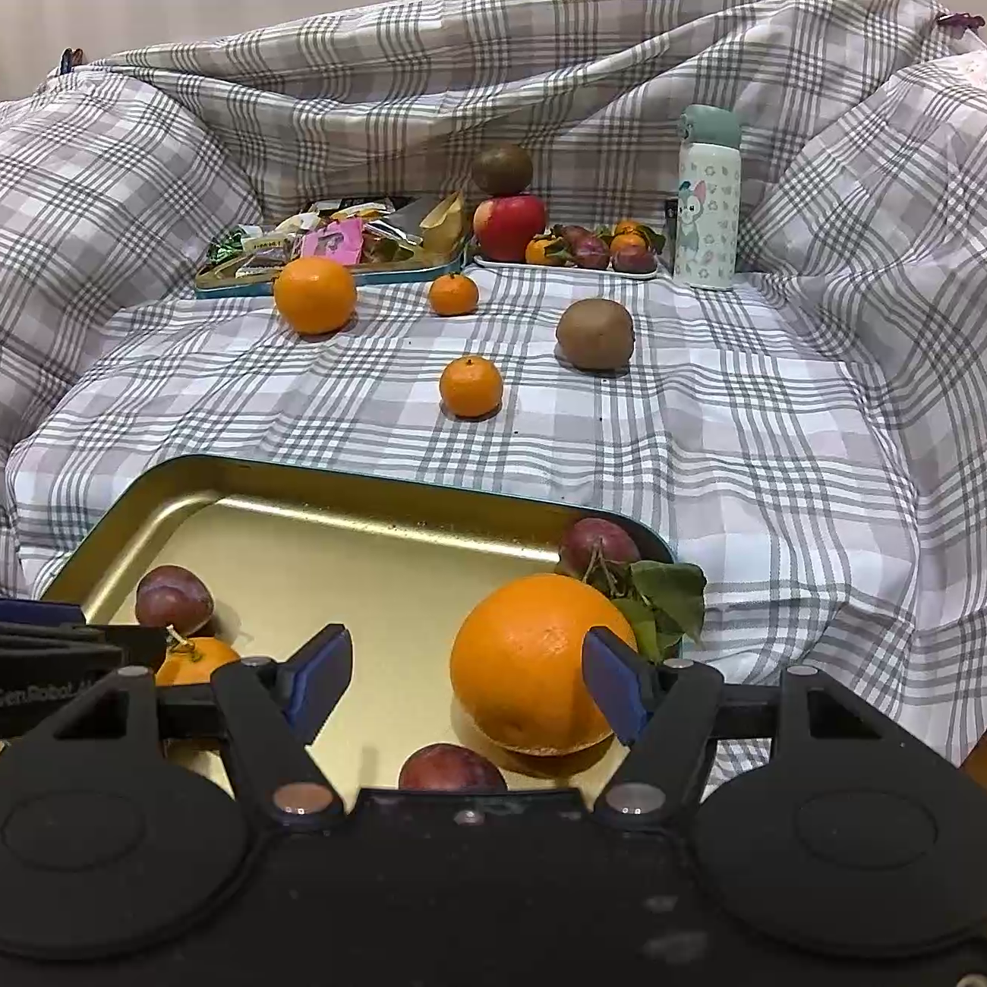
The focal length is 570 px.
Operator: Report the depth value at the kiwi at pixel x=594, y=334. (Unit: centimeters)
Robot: 36.5
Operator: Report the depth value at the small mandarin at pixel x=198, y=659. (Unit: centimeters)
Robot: 20.6
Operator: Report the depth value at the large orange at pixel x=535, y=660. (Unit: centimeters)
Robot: 18.2
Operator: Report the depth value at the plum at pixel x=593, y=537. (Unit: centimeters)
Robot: 26.3
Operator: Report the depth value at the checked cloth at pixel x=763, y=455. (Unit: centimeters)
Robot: 31.0
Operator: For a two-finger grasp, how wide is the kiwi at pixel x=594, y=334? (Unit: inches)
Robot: 2.2
